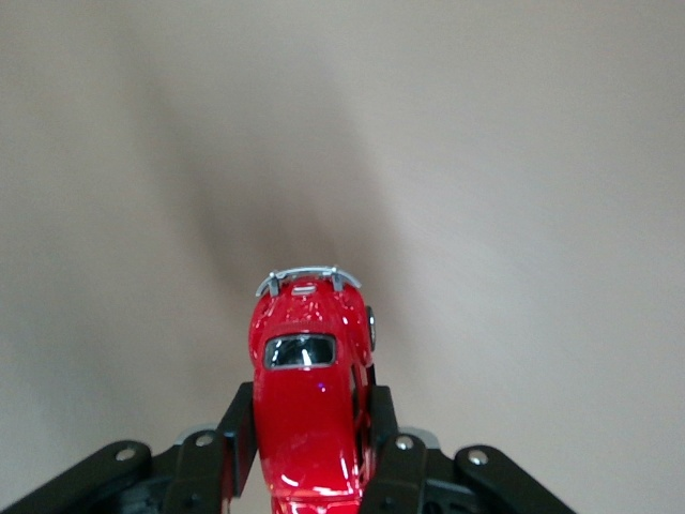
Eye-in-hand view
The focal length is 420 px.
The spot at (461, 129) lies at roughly 0.233m from the camera.
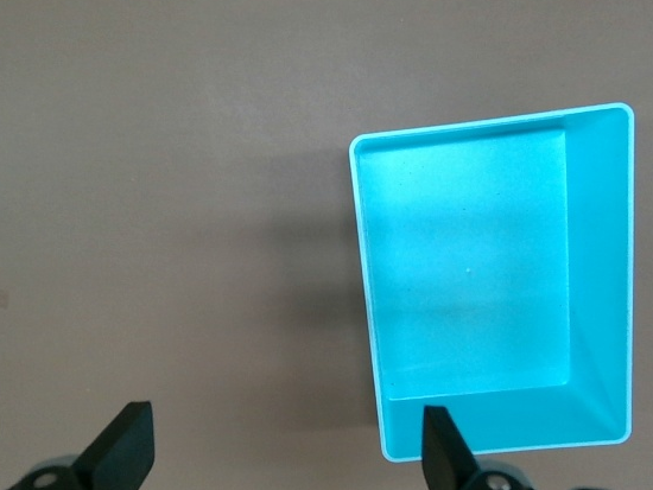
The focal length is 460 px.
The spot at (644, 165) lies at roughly 0.488m from the camera.
